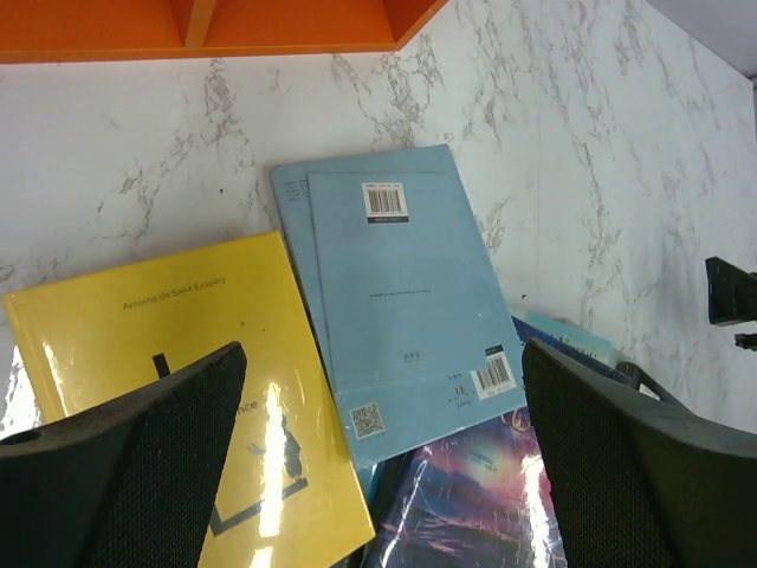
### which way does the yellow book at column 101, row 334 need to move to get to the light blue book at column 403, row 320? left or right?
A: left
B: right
B

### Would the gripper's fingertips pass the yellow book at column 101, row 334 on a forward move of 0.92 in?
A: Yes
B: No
B

